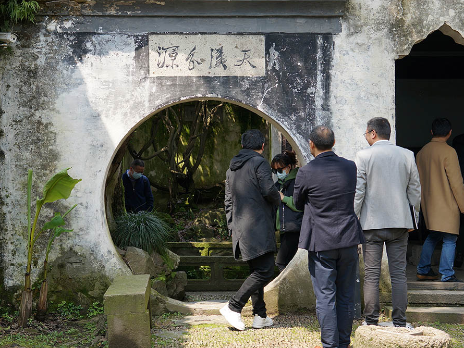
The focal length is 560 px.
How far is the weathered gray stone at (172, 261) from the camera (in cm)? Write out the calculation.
Edges: (168, 249), (170, 270)
Real size ~ 31.2 cm
Size in pixels = sqrt((170 - 168)**2 + (270 - 249)**2) = 21 px
Depth = focal length * real size / size in pixels = 560 * 31.2 / 21 = 832.0 cm
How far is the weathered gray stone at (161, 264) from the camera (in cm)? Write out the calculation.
Edges: (154, 251), (161, 274)
Real size ~ 33.6 cm
Size in pixels = sqrt((161 - 154)**2 + (274 - 251)**2) = 24 px
Depth = focal length * real size / size in pixels = 560 * 33.6 / 24 = 784.0 cm
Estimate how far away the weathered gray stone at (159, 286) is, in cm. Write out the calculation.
Edges: (161, 277), (161, 294)
Real size ~ 23.1 cm
Size in pixels = 294 - 277 = 17 px
Depth = focal length * real size / size in pixels = 560 * 23.1 / 17 = 760.9 cm
